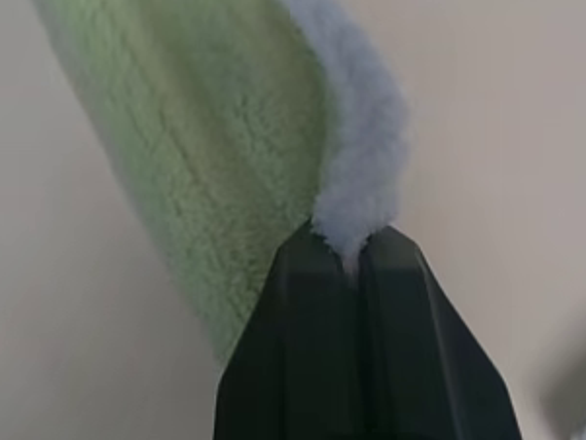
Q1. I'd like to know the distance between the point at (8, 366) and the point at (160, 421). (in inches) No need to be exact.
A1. 2 in

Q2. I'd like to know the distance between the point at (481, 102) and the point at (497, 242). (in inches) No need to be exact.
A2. 2 in

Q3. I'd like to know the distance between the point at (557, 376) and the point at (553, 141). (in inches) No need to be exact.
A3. 3 in

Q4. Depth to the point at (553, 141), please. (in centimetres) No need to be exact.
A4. 25 cm

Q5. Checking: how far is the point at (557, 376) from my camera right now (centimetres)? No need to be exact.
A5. 23 cm

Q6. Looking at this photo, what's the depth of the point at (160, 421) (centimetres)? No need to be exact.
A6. 26 cm

